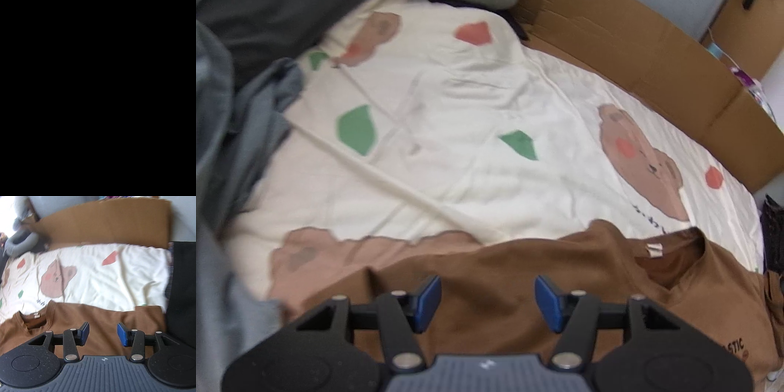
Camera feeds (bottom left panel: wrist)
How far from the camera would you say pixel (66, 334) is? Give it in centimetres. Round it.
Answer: 8cm
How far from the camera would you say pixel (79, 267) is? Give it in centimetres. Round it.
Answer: 40cm
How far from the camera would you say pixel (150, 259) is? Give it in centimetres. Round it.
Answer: 31cm
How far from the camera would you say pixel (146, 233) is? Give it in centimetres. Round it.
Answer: 33cm
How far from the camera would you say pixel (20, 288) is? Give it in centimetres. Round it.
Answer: 46cm
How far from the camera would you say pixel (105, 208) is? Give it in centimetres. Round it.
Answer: 31cm
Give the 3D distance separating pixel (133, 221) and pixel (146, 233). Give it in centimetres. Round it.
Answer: 6cm
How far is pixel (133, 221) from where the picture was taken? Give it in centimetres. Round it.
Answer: 31cm
